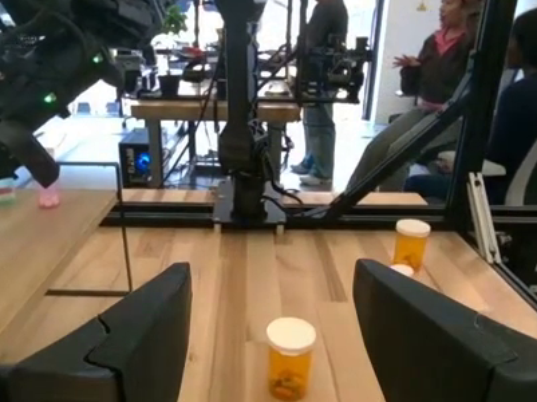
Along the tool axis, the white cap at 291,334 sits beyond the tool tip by 24 cm.
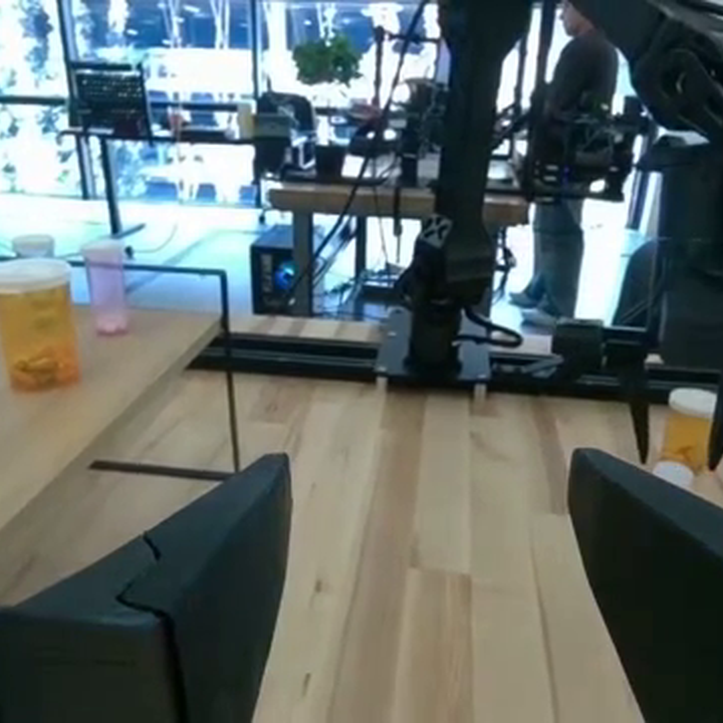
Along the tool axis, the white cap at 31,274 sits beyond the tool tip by 25 cm.
